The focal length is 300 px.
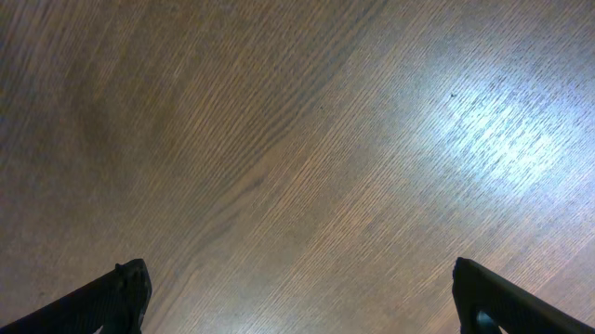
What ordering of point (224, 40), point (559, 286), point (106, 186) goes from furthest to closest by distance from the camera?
1. point (559, 286)
2. point (106, 186)
3. point (224, 40)

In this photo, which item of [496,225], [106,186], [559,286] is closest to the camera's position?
[106,186]

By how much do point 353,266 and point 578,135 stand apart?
214 millimetres

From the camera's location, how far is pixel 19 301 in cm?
27.0

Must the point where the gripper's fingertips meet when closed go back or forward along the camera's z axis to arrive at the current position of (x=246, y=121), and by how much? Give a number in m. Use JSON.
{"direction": "forward", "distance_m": 0.133}

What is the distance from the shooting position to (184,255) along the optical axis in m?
0.262

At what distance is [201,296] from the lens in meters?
0.276

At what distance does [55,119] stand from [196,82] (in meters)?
0.110

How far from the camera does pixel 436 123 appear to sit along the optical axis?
0.234m

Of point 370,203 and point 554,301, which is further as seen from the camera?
point 554,301

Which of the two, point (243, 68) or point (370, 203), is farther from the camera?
point (370, 203)

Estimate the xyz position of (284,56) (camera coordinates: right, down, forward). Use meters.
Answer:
(-0.007, -0.078, 0.215)

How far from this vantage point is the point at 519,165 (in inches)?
9.78

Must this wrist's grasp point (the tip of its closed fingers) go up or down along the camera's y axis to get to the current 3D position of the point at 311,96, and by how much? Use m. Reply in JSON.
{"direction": "up", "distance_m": 0.087}

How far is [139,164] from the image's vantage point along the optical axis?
235mm

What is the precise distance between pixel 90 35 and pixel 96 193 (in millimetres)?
119

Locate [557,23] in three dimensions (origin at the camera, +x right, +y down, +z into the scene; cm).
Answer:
(18.9, -10.2, 21.5)

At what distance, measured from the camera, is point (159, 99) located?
0.220m

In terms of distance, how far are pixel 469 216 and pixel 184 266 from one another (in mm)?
254

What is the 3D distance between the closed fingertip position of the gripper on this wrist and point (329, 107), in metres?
0.156

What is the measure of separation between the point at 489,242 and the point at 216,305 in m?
0.257

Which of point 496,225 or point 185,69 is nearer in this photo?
point 185,69

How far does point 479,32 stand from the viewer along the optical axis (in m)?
0.215

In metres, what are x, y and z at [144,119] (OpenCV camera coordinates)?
(-0.112, -0.035, 0.224)

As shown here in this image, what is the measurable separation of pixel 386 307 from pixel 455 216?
110mm

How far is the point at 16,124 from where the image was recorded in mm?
221

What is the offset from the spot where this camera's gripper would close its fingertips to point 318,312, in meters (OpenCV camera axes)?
(0.023, 0.105, 0.192)
